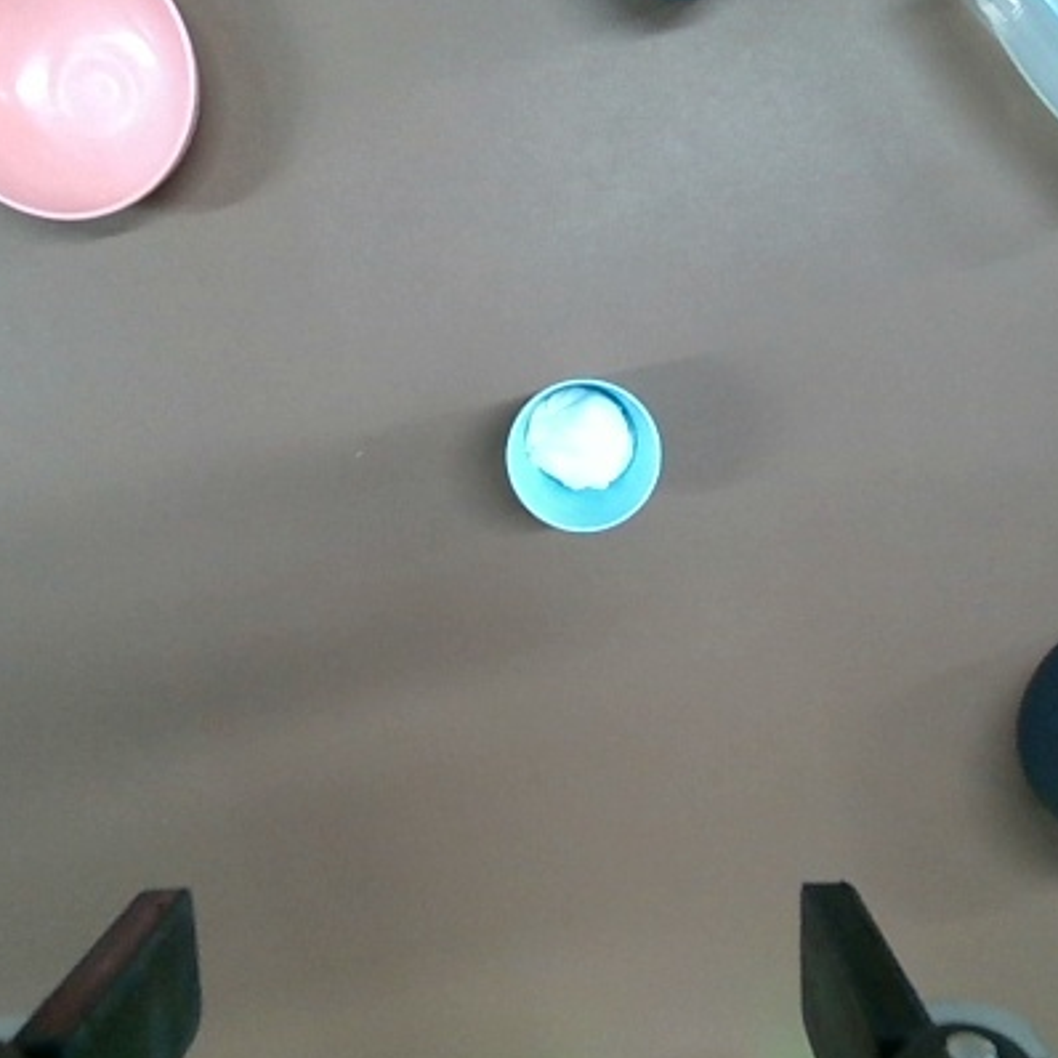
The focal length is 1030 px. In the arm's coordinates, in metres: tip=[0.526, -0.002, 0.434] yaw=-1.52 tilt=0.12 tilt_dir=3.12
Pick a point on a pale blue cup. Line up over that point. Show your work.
Pale blue cup: pixel (583, 453)
Spot straight below the gripper: (548, 455)
Error right in the picture ≈ 0.020 m
Error up in the picture ≈ 0.001 m
Picture right, in the arm's axes = (cos(yaw), sin(yaw)) = (cos(-1.52), sin(-1.52)) = (0.051, -0.999)
Picture up, in the arm's axes = (-sin(yaw), cos(yaw)) = (0.999, 0.051)
Move = error right × picture right + error up × picture up = 0.020 × (0.051, -0.999) + 0.001 × (0.999, 0.051) = (0.002, -0.020) m
Goal = tip + move = (0.526, -0.002) + (0.002, -0.020) = (0.528, -0.022) m
Length of the move = √(0.002² + (-0.020)²) = 0.02010 m
Already lined up (within 0.02 m)? 0.02010 ≥ 0.02, so no
